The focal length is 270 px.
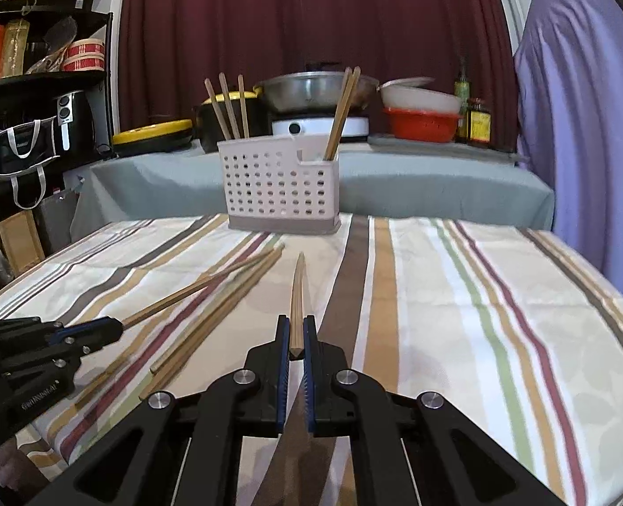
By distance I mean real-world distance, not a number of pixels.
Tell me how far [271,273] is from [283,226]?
0.13 metres

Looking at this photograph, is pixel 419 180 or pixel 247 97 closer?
pixel 419 180

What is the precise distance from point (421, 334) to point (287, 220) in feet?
0.88

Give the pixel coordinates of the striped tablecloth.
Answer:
(474, 316)

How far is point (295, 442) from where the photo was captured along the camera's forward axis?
12.3cm

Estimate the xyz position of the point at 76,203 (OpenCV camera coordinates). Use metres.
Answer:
(-0.914, -0.199, 0.760)

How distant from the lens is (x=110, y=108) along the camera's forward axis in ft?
2.81

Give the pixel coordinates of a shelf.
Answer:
(31, 82)

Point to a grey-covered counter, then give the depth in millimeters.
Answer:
(429,179), 481 millimeters

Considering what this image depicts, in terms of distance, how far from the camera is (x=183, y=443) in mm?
54

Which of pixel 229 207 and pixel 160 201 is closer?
pixel 229 207

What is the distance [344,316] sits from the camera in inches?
8.90

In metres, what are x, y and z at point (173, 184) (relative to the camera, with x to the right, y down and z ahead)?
(-0.344, -0.173, 0.606)

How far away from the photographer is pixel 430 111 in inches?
20.38

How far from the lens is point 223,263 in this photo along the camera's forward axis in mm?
326

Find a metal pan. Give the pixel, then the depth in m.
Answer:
[314, 89], 0.517 m

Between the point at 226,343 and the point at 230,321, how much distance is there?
2.8 cm

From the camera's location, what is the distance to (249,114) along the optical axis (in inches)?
26.39

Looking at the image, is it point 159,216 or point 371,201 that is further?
point 159,216

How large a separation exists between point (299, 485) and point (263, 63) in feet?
4.01

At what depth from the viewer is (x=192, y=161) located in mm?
638
